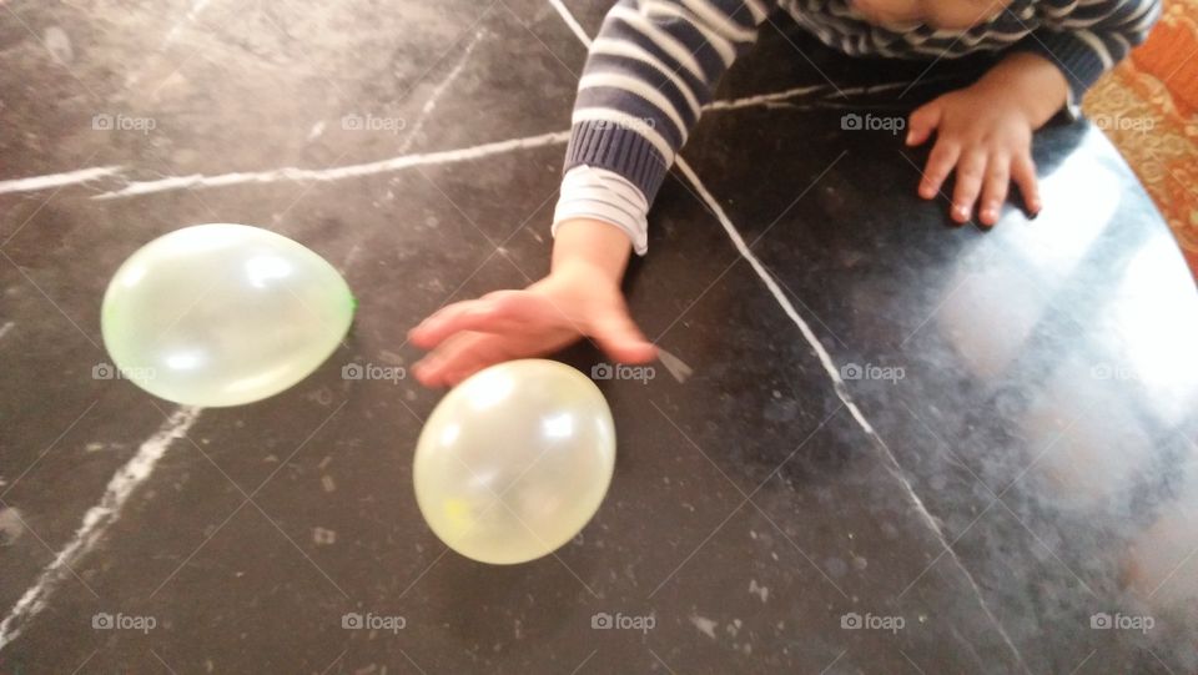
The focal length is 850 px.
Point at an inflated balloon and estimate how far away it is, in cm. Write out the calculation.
Location: (222, 313)
Opposite edges: (100, 323), (352, 303)
Span in pixels = √((352 − 100)² + (323 − 303)²) = 253 px
True span ≈ 12.5 cm
Depth = focal length × true span / span in pixels = 850 × 12.5 / 253 = 42.0 cm
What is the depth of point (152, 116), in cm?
51.5
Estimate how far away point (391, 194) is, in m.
0.500
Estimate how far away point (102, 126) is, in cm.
50.8
